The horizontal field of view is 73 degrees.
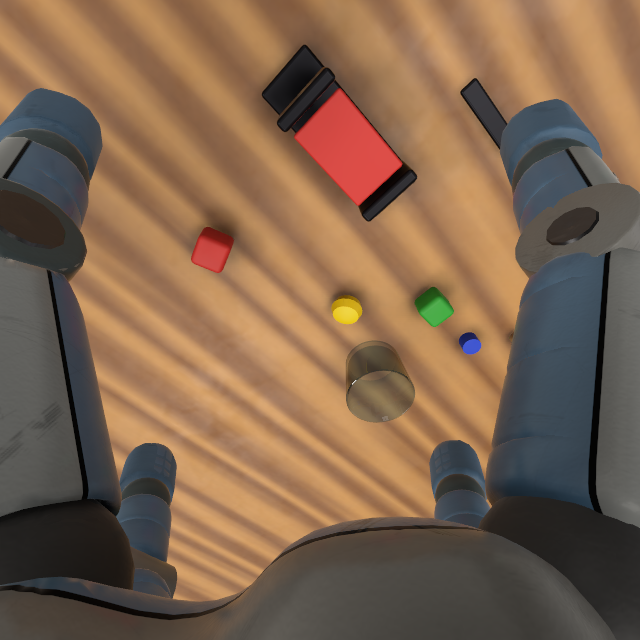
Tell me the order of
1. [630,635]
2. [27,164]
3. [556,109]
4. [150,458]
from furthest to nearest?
1. [150,458]
2. [556,109]
3. [27,164]
4. [630,635]

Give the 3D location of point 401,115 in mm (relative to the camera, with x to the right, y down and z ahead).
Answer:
(68, -169, 356)

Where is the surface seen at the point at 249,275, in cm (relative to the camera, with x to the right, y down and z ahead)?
(-7.0, -4.4, 42.5)

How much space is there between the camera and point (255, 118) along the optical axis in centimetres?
35.3

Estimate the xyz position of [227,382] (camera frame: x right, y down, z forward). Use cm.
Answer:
(-10.6, 7.2, 49.2)

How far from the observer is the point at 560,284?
2.64 inches

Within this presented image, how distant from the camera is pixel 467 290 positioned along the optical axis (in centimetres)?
44.3

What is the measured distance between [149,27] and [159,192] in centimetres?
12.2

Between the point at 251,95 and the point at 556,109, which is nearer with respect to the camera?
the point at 556,109

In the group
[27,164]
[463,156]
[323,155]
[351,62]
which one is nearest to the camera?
[27,164]

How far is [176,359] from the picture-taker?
473 millimetres

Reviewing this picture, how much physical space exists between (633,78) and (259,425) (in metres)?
0.497

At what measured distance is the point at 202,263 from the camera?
1.261ft

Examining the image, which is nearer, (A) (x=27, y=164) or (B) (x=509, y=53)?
(A) (x=27, y=164)

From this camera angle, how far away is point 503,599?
29 millimetres

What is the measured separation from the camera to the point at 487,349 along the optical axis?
48.3cm

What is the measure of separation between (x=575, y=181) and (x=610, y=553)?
0.067 meters

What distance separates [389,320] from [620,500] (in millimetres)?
414

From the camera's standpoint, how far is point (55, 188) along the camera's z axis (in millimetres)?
83

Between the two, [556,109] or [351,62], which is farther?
[351,62]

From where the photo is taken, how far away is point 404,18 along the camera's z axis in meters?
0.322

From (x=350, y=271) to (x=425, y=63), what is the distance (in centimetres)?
18.5

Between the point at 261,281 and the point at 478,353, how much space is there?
25.6 cm
